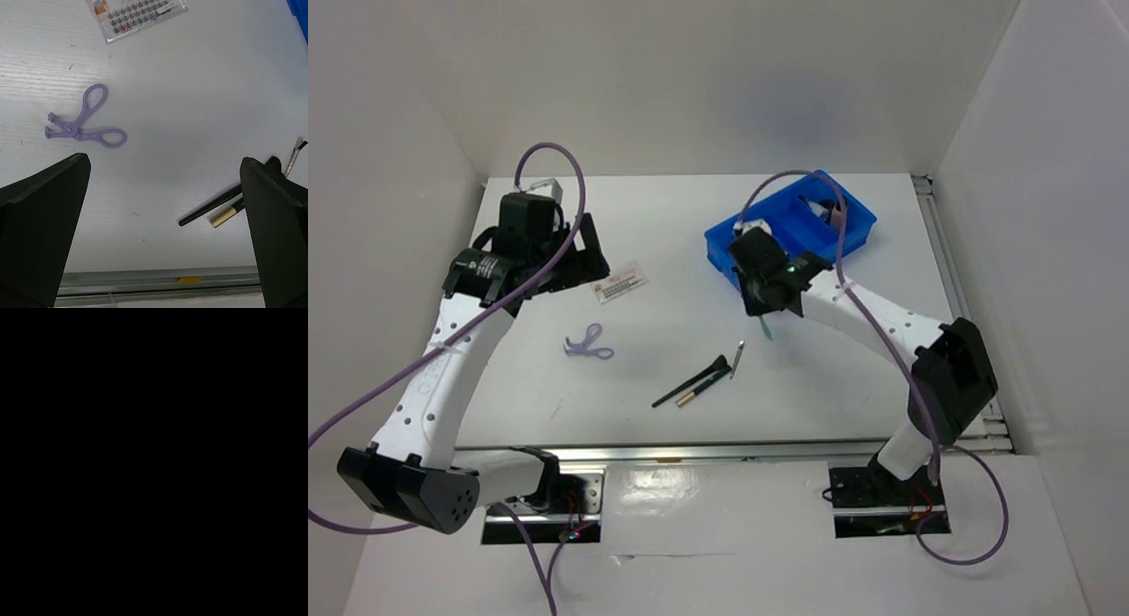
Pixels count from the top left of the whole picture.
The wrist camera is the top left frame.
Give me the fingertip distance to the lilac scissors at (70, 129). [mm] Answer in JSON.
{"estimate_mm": 255}

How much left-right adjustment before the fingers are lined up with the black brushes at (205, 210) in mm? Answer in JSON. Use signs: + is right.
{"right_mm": 48}

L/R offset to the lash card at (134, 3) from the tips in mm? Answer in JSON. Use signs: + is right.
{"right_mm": -47}

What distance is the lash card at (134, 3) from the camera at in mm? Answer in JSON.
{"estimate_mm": 377}

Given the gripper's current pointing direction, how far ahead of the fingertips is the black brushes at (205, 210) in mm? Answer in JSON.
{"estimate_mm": 100}

